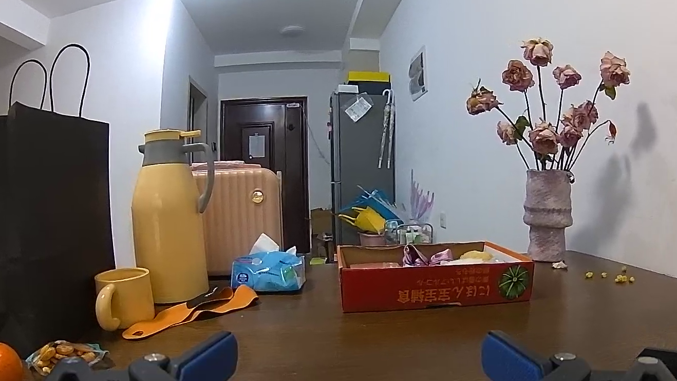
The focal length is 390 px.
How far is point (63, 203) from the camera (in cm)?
41.2
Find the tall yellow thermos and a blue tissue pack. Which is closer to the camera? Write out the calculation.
Tall yellow thermos: at (170, 226), depth ≈ 59.9 cm
Blue tissue pack: at (269, 272), depth ≈ 68.3 cm
Comparison: 59.9 < 68.3
Closer: tall yellow thermos
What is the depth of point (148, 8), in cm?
241.5
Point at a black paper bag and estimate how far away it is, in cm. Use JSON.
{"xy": [39, 216], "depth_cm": 35.7}
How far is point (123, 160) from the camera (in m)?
2.547
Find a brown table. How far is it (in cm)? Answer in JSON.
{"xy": [363, 360], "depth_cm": 42.1}
